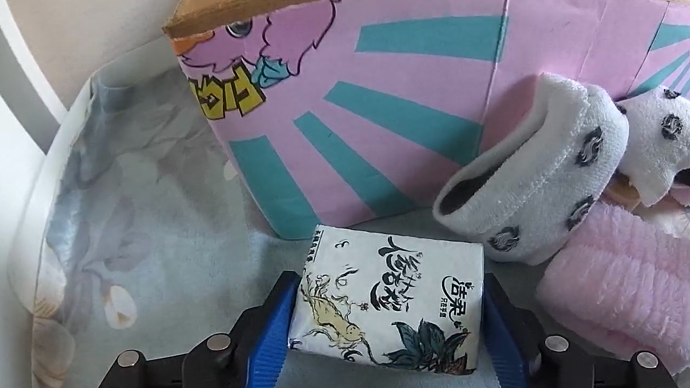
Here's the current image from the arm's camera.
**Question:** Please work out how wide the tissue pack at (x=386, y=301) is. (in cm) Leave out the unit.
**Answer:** 6.2

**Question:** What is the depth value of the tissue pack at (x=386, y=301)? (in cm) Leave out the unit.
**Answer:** 10.6

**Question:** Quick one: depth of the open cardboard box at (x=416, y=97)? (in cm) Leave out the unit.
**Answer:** 9.9

